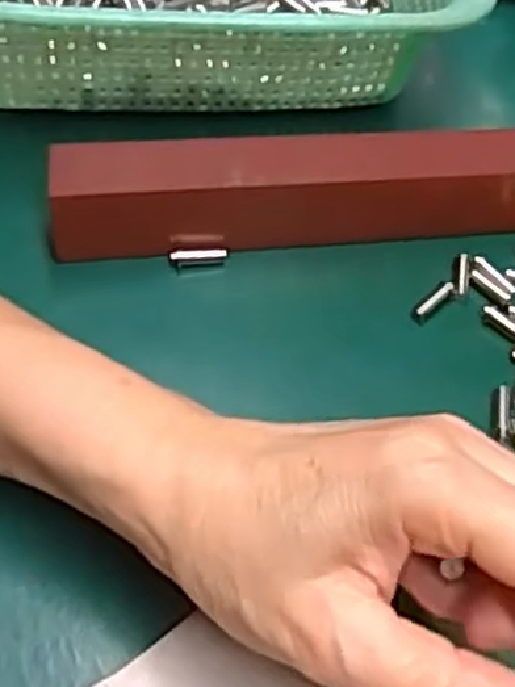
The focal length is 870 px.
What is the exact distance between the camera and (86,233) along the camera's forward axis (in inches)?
12.95

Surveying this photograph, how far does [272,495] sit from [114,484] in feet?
0.140

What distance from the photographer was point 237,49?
34.4 cm

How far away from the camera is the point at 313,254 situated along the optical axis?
0.354 m

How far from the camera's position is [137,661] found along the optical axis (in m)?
0.262

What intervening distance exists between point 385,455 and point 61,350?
0.335 ft

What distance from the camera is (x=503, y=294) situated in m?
0.342

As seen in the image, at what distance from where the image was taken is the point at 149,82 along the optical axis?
35.8 cm

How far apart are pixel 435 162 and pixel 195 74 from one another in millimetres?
108

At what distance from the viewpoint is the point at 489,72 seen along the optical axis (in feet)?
1.693

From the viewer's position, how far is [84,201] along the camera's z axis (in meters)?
0.311

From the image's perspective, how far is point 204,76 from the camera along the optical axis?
358 mm

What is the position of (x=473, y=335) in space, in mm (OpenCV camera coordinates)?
(83, -4, 335)

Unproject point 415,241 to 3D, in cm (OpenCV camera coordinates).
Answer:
(6.7, -4.4, 36.1)

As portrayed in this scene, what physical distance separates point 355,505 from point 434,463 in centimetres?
2.0

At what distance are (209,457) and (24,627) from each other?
8.0 cm

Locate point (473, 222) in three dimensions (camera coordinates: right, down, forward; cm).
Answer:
(9.1, -5.1, 35.8)

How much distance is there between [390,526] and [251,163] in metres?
0.167
